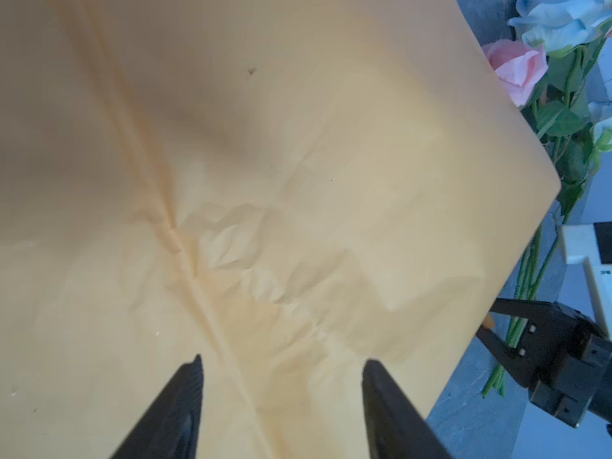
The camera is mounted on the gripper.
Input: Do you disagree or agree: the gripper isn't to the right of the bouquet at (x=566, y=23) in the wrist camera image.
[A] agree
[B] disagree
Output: [A]
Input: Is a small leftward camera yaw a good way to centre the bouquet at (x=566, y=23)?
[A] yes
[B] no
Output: [B]
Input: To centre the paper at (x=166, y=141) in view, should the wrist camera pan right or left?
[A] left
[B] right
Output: [A]
